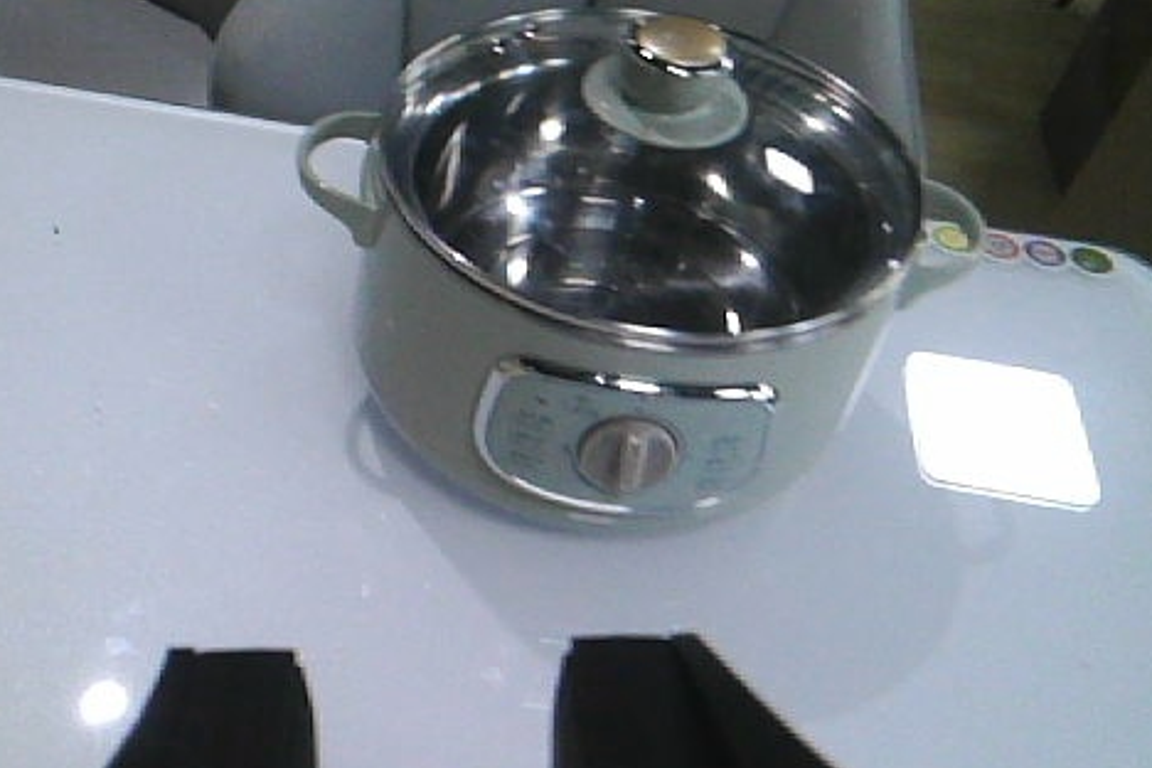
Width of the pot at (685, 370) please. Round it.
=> approx. 25 centimeters
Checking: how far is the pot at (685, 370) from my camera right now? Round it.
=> approx. 47 centimeters
